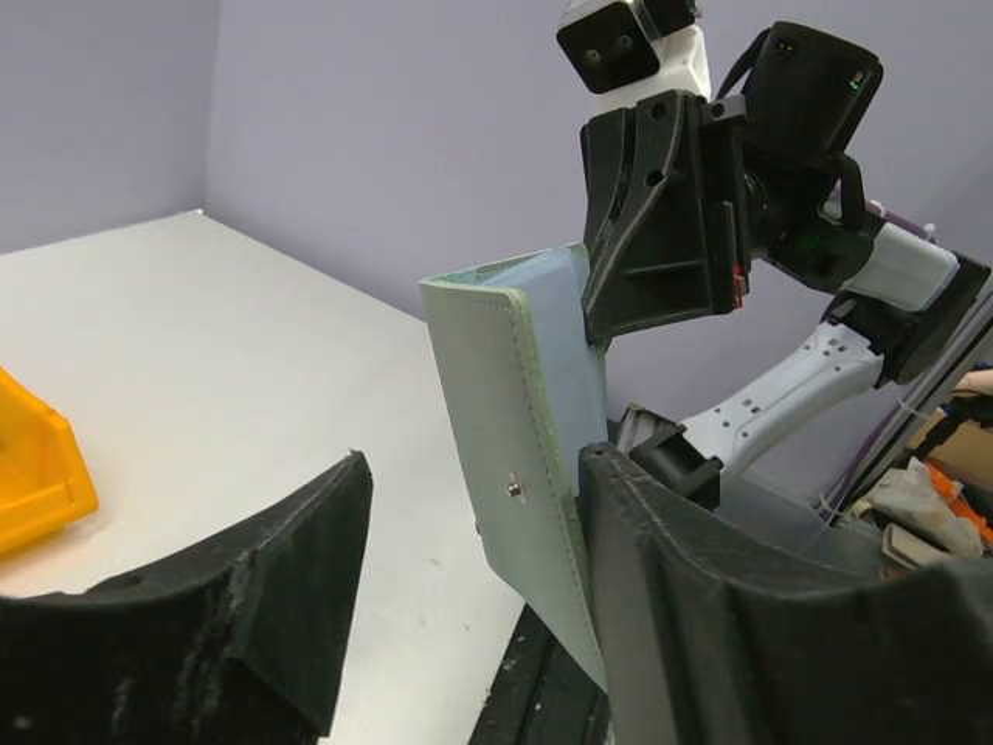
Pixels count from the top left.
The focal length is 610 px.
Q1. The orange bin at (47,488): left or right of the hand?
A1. Left, I think.

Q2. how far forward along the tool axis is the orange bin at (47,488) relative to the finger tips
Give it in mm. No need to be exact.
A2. 129 millimeters ahead.

